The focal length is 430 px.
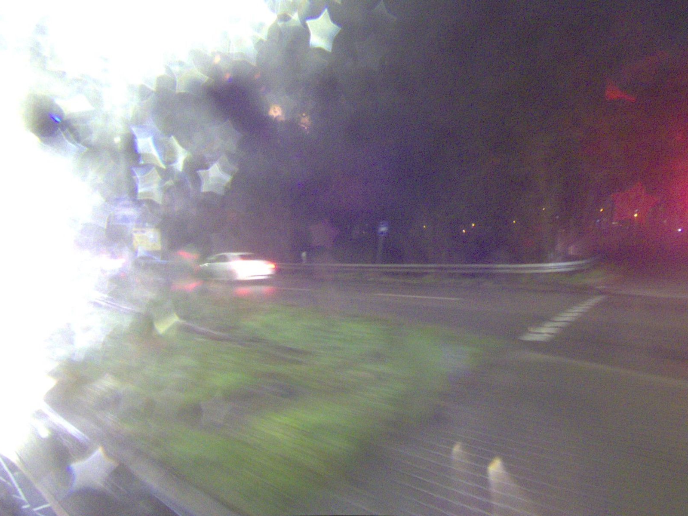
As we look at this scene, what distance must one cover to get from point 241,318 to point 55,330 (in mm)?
3370

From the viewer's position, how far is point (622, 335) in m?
6.20

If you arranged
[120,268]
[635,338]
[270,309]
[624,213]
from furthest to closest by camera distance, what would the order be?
1. [624,213]
2. [120,268]
3. [270,309]
4. [635,338]

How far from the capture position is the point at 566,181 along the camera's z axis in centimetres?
1631

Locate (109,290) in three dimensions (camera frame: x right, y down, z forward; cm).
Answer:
(-534, 71, 982)

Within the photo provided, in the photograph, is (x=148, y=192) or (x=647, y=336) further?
(x=148, y=192)

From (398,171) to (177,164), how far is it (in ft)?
132

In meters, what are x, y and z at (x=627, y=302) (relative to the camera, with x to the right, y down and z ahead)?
(6.69, 1.03, 10.10)

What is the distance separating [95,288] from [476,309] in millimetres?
8649

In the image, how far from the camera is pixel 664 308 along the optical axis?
29.2 ft

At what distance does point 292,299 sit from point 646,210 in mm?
39653

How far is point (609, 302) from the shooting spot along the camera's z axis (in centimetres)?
1050

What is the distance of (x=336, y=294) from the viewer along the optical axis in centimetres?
1394

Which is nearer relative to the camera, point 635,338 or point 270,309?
point 635,338

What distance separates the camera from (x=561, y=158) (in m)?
17.6

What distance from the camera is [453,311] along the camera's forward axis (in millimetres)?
9170

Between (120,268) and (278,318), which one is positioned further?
(120,268)

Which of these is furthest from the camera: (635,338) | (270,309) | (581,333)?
(270,309)

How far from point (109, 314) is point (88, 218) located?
203cm

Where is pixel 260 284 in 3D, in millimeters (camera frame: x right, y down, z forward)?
(-3524, 1072, 18071)

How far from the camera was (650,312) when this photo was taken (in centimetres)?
847

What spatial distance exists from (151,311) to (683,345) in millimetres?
8010

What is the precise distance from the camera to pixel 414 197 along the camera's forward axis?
46.4 m
